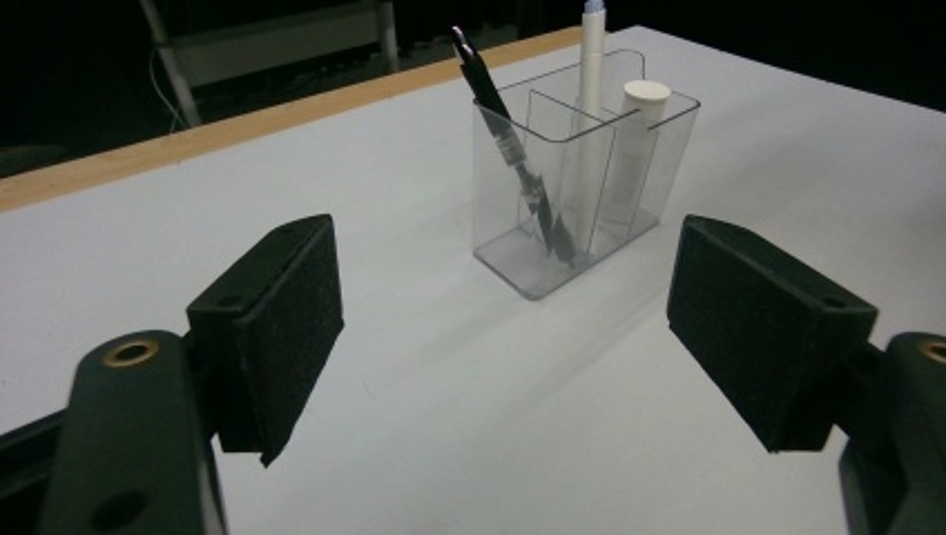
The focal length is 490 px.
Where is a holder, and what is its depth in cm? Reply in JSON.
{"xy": [603, 154], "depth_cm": 23.7}
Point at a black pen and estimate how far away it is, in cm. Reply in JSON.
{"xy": [474, 70], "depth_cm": 23.9}
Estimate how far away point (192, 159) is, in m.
0.40
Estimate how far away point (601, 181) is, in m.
0.25
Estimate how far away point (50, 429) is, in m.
0.06
